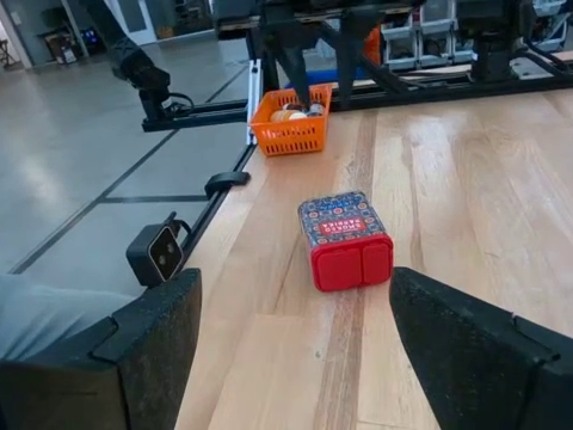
**Question:** the tin located at (346, 240) or the surface at (142, 81) nearer to camera
**Answer:** Depth-wise, of the tin located at (346, 240) and the surface at (142, 81), the nearer is the tin located at (346, 240).

**Question:** what depth is the surface at (252, 354) at
**Answer:** From the lens, the surface at (252, 354) is about 293 mm away.

**Question:** What's the range from the camera to the surface at (160, 319)?
**Answer:** The distance from the camera to the surface at (160, 319) comes out to 72 mm.

**Question:** depth check: the surface at (82, 160) beyond the surface at (490, 216)? Return a boolean.
**Answer:** true

**Question:** What's the distance from my viewpoint to the surface at (119, 60)?
**Answer:** Seen from the camera, the surface at (119, 60) lies at a depth of 702 mm.

